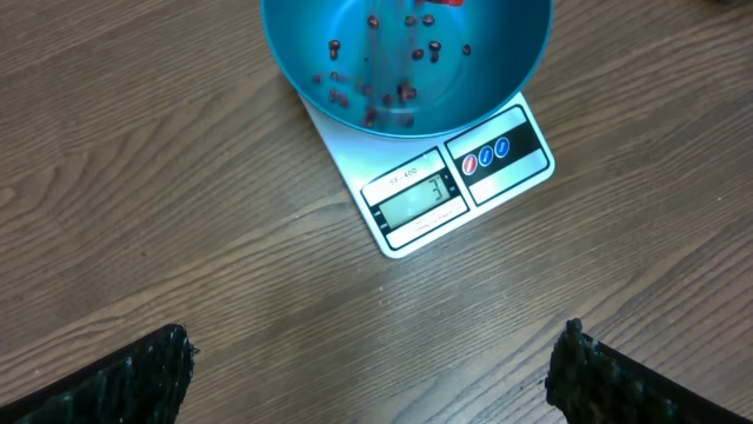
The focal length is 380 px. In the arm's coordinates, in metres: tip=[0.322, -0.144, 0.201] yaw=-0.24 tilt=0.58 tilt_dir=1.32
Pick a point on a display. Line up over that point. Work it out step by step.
Display: pixel (411, 203)
Where the gripper would land: (373, 288)
Gap right in the image ≈ 0.027 m
Gap up in the image ≈ 0.065 m
Image right, in the arm's axes = (cos(yaw), sin(yaw)) = (cos(-0.24), sin(-0.24)) = (0.971, -0.238)
Image up, in the arm's axes = (-sin(yaw), cos(yaw)) = (0.238, 0.971)
Move = gap right × image right + gap up × image up = 0.027 × (0.971, -0.238) + 0.065 × (0.238, 0.971) = (0.042, 0.057) m
Target = tip + move = (0.322, -0.144) + (0.042, 0.057) = (0.364, -0.087) m
Length of the move = √(0.042² + 0.057²) = 0.071 m
Lined up before moving (within 0.02 m)? 0.071 ≥ 0.02, so no
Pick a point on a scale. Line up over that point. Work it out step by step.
Scale: pixel (494, 177)
Where the gripper would land: (373, 288)
Gap right in the image ≈ 0.092 m
Gap up in the image ≈ 0.086 m
Image right, in the arm's axes = (cos(yaw), sin(yaw)) = (cos(-0.24), sin(-0.24)) = (0.971, -0.238)
Image up, in the arm's axes = (-sin(yaw), cos(yaw)) = (0.238, 0.971)
Move = gap right × image right + gap up × image up = 0.092 × (0.971, -0.238) + 0.086 × (0.238, 0.971) = (0.110, 0.062) m
Target = tip + move = (0.322, -0.144) + (0.110, 0.062) = (0.432, -0.082) m
Length of the move = √(0.110² + 0.062²) = 0.126 m
Lined up before moving (within 0.02 m)? 0.126 ≥ 0.02, so no
